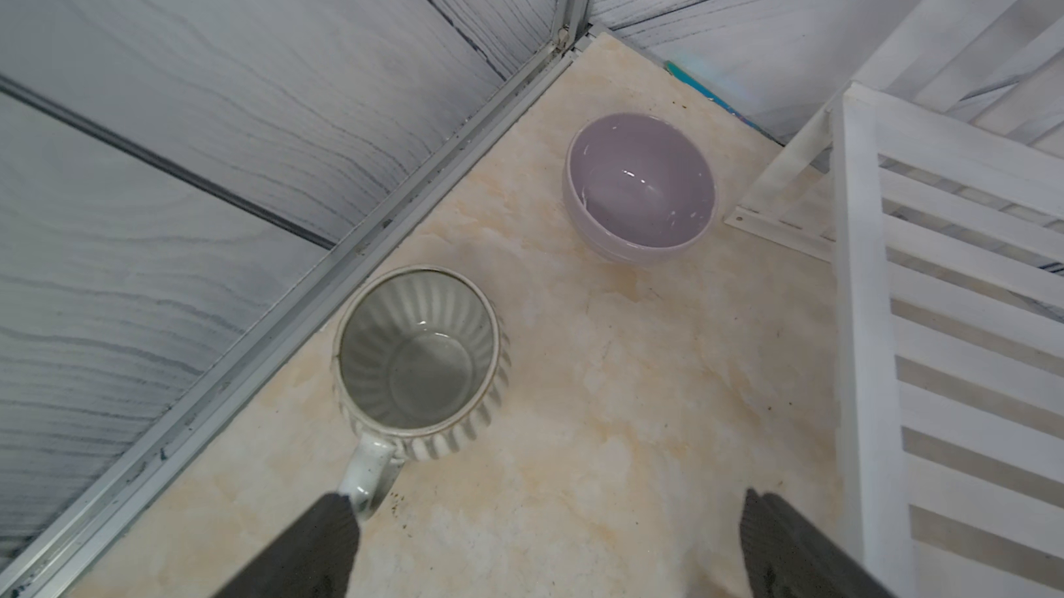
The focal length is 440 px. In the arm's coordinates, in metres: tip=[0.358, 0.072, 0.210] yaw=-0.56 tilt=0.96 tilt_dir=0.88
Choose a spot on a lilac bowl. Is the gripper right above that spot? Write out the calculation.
Lilac bowl: pixel (639, 185)
Where the gripper would land: (477, 503)
Error right in the image: about 0.119 m
Error up in the image: about 0.220 m
Image right, in the arm's axes = (cos(yaw), sin(yaw)) = (cos(-0.56), sin(-0.56)) = (0.847, -0.531)
Image up, in the arm's axes = (-sin(yaw), cos(yaw)) = (0.531, 0.847)
Move = error right * image right + error up * image up = 0.119 * (0.847, -0.531) + 0.220 * (0.531, 0.847) = (0.218, 0.123) m
New position = tip + move = (0.358, 0.072) + (0.218, 0.123) = (0.576, 0.195) m
Distance to move = sqrt(0.218^2 + 0.123^2) = 0.250 m
Lined up (within 0.02 m)? 0.250 >= 0.02, so no
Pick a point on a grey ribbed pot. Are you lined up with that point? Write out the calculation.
Grey ribbed pot: pixel (419, 361)
Where the gripper would land: (477, 503)
Error right in the image: about -0.044 m
Error up in the image: about 0.078 m
Image right, in the arm's axes = (cos(yaw), sin(yaw)) = (cos(-0.56), sin(-0.56)) = (0.847, -0.531)
Image up, in the arm's axes = (-sin(yaw), cos(yaw)) = (0.531, 0.847)
Move = error right * image right + error up * image up = -0.044 * (0.847, -0.531) + 0.078 * (0.531, 0.847) = (0.004, 0.089) m
New position = tip + move = (0.358, 0.072) + (0.004, 0.089) = (0.362, 0.161) m
Distance to move = sqrt(0.004^2 + 0.089^2) = 0.089 m
Lined up (within 0.02 m)? 0.089 >= 0.02, so no
